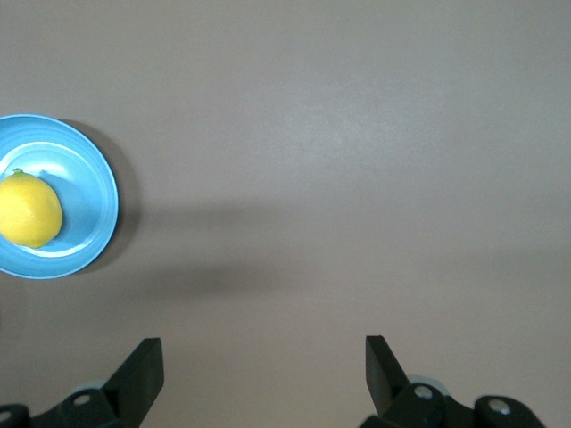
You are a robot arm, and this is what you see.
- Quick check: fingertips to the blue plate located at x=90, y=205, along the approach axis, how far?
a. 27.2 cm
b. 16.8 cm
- a
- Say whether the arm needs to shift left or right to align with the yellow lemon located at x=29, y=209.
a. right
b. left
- b
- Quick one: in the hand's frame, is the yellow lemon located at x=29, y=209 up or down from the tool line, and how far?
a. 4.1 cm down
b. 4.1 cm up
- b
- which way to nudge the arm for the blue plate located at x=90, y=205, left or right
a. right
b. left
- b
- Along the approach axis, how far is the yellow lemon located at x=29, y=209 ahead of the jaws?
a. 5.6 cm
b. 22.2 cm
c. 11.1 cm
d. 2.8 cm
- b
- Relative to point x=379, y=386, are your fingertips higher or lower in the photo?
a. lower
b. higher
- b
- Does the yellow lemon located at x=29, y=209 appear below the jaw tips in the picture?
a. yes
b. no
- b
